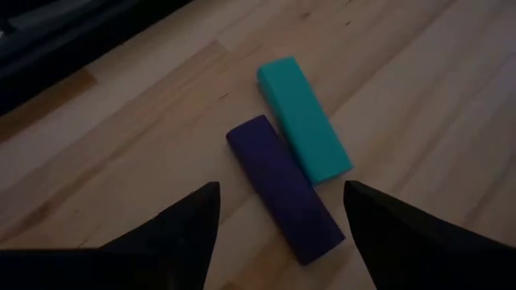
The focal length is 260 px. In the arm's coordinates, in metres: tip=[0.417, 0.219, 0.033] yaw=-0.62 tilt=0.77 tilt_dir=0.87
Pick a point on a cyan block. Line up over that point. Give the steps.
Cyan block: at (303, 121)
Spot straight below the gripper: (279, 199)
Offset right in the picture ≈ 0.013 m
Offset up in the picture ≈ 0.041 m
Picture right, in the arm's axes = (cos(yaw), sin(yaw)) = (cos(-0.62), sin(-0.62)) = (0.814, -0.581)
Picture up, in the arm's axes = (-sin(yaw), cos(yaw)) = (0.581, 0.814)
Move = offset right * picture right + offset up * picture up = 0.013 * (0.814, -0.581) + 0.041 * (0.581, 0.814) = (0.034, 0.026) m
New position = tip + move = (0.417, 0.219) + (0.034, 0.026) = (0.451, 0.245) m
Distance to move = sqrt(0.034^2 + 0.026^2) = 0.043 m
Lined up to begin with (within 0.02 m)? 0.043 >= 0.02, so no
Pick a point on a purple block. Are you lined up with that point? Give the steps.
Purple block: at (282, 189)
Spot straight below the gripper: (279, 199)
Offset right in the picture ≈ 0.002 m
Offset up in the picture ≈ 0.005 m
Picture right, in the arm's axes = (cos(yaw), sin(yaw)) = (cos(-0.62), sin(-0.62)) = (0.814, -0.581)
Picture up, in the arm's axes = (-sin(yaw), cos(yaw)) = (0.581, 0.814)
Move = offset right * picture right + offset up * picture up = 0.002 * (0.814, -0.581) + 0.005 * (0.581, 0.814) = (0.005, 0.003) m
New position = tip + move = (0.417, 0.219) + (0.005, 0.003) = (0.422, 0.222) m
Distance to move = sqrt(0.005^2 + 0.003^2) = 0.006 m
Lined up (within 0.02 m)? 0.006 < 0.02, so yes
